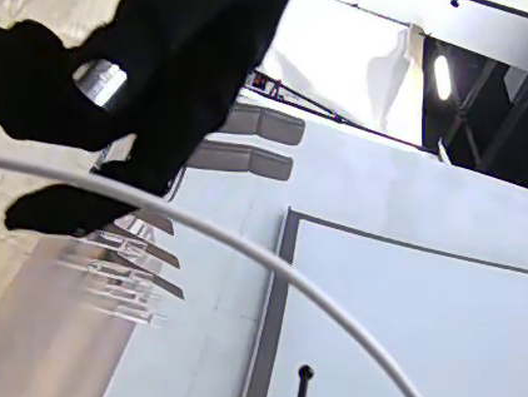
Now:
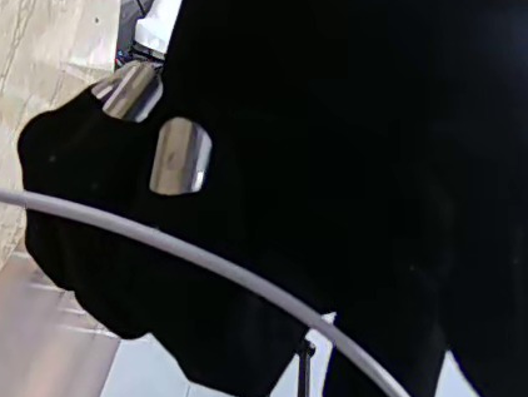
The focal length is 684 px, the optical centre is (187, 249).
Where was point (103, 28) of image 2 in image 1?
hidden
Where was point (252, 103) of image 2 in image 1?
moved
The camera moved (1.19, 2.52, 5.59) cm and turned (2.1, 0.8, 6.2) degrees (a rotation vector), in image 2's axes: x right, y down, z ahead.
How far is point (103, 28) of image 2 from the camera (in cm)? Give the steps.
Match in image 1: hidden, so can't triangulate
Depth ≈ 92.0 cm
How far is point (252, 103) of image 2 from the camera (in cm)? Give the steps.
Match in image 1: it moved, so can't triangulate
Depth ≈ 14.5 cm
